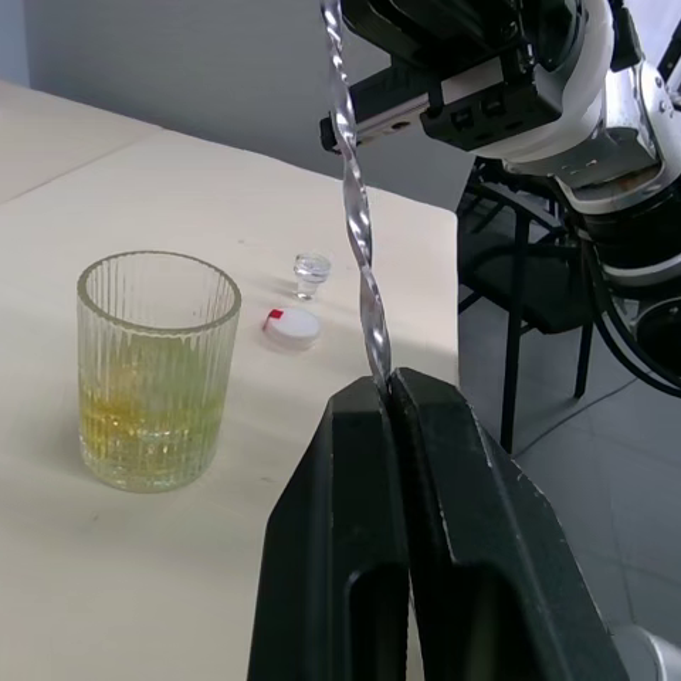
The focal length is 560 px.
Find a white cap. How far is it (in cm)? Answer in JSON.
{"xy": [292, 327], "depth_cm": 40.4}
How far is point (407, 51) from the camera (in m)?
0.18
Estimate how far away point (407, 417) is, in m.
0.08
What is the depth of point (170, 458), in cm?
26.3
